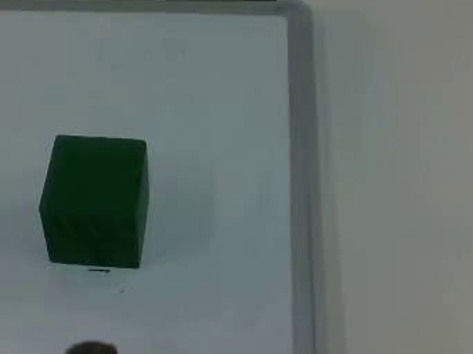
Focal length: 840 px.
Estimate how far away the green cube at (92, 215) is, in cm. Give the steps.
Real size ≈ 6.7 cm
Edge pixels: (88, 264), (99, 137)
Apparent size = √((99 − 88)² + (264 − 137)²) = 127 px
Depth = focal length × real size / apparent size = 840 × 6.7 / 127 = 44.3 cm
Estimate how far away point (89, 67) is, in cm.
54.9
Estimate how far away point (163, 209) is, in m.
0.470
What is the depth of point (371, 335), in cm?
41.6
